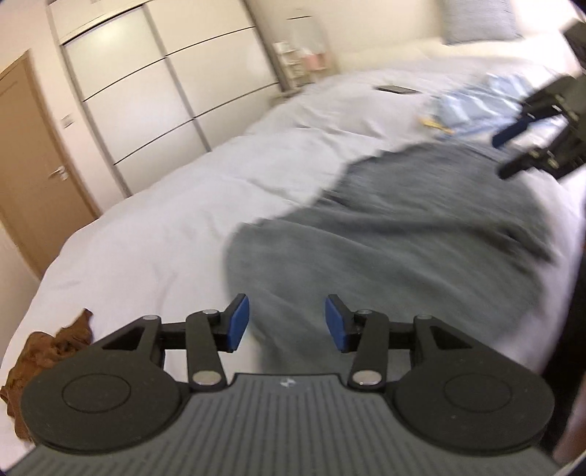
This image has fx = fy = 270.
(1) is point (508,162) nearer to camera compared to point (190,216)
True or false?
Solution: True.
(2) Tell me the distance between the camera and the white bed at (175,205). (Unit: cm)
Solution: Around 70.7 centimetres.
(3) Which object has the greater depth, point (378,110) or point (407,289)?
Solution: Point (378,110).
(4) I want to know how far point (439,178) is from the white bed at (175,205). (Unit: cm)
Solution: Around 64.4 centimetres.
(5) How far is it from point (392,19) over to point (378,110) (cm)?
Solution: Around 114.0 centimetres.
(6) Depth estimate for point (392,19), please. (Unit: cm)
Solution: Around 116.5 centimetres.
